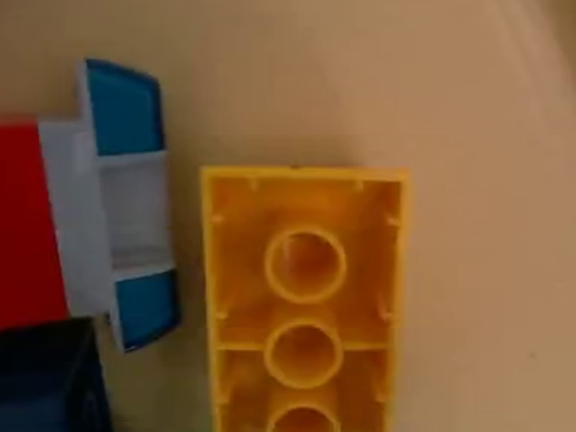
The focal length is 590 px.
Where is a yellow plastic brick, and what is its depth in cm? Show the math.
Position in the image: (304, 241)
Endpoints: (210, 338), (397, 338)
Span in the image = 397 - 210 = 187 px
Actual span ≈ 3.2 cm
Depth = focal length · actual span / span in the image = 590 · 3.2 / 187 = 10.1 cm
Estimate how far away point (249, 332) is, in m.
0.10
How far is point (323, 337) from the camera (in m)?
0.11
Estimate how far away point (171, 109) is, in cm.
10.9
